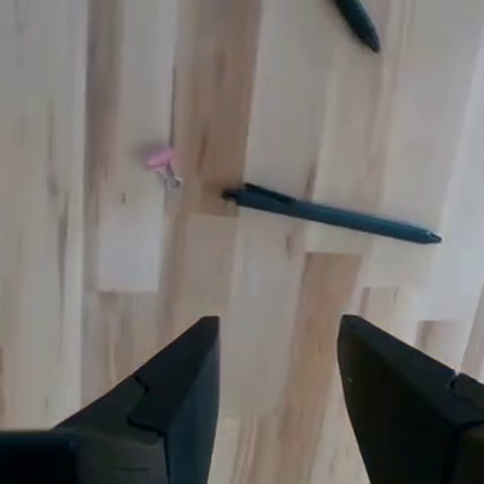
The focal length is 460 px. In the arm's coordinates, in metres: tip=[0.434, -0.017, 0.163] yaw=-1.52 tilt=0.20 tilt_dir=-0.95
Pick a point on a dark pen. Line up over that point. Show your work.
Dark pen: pixel (368, 37)
Where the gripper would land: (212, 217)
Gap right in the picture ≈ 0.086 m
Gap up in the picture ≈ 0.101 m
Picture right, in the arm's axes = (cos(yaw), sin(yaw)) = (cos(-1.52), sin(-1.52)) = (0.051, -0.999)
Picture up, in the arm's axes = (-sin(yaw), cos(yaw)) = (0.999, 0.051)
Move = gap right × picture right + gap up × picture up = 0.086 × (0.051, -0.999) + 0.101 × (0.999, 0.051) = (0.105, -0.081) m
New position = tip + move = (0.434, -0.017) + (0.105, -0.081) = (0.539, -0.098) m
Distance to move = √(0.105² + (-0.081)²) = 0.133 m
Lined up already (within 0.02 m)? 0.133 ≥ 0.02, so no
